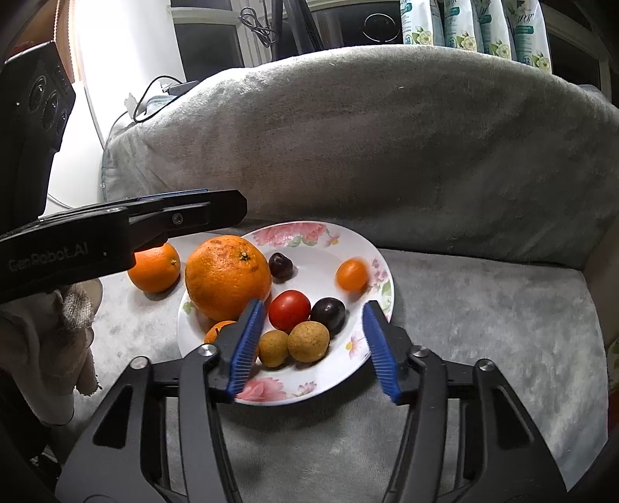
Between the point at 319,181 and the point at 255,384, the object deeper in the scene is the point at 319,181.
Given the point at 482,169 and the point at 215,119, the farther one from the lens is the point at 215,119.
In the comparison between the point at 478,261 and the point at 472,122, the closer to the camera is the point at 472,122.
The distance between the lens and the point at 187,348 is 6.0in.
The real-world distance between the point at 319,181 and the point at 478,261 is approximately 6.9in.
